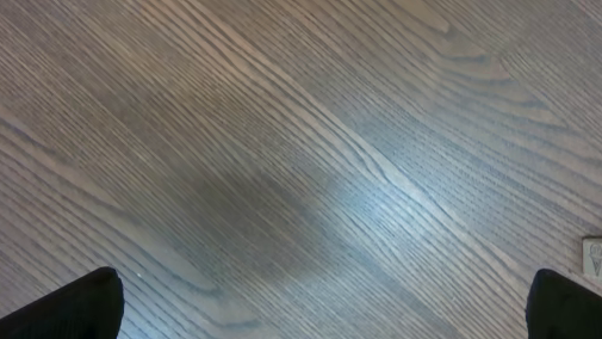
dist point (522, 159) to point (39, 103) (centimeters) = 39.2
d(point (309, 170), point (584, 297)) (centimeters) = 24.3
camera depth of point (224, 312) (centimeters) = 30.7
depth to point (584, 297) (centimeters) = 7.4
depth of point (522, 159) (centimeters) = 31.5
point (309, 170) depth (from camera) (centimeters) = 31.1
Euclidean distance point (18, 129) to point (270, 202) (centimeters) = 20.3
